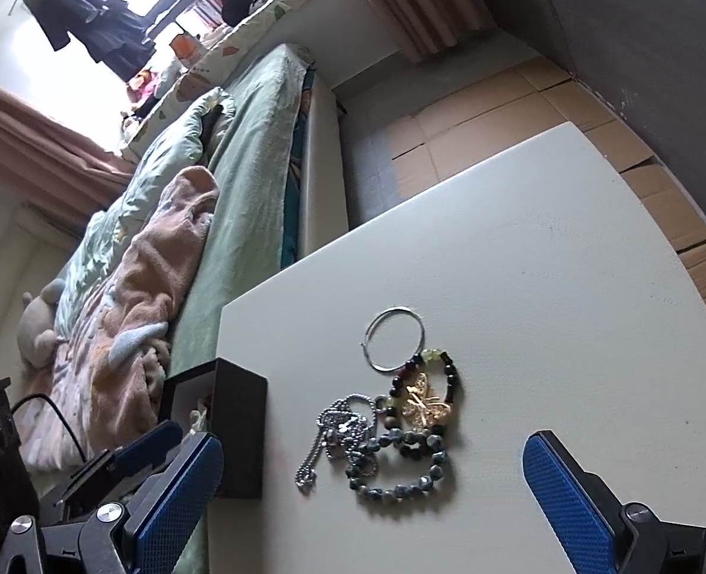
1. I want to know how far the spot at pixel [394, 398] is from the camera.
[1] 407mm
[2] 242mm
2
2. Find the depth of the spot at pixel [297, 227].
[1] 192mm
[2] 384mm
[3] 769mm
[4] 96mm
3
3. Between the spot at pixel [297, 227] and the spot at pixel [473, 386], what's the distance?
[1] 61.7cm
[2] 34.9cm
1
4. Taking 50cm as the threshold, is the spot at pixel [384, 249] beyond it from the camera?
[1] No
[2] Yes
1
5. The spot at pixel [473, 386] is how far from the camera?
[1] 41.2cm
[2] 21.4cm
2
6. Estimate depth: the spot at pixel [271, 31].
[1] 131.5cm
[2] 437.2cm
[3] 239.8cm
1
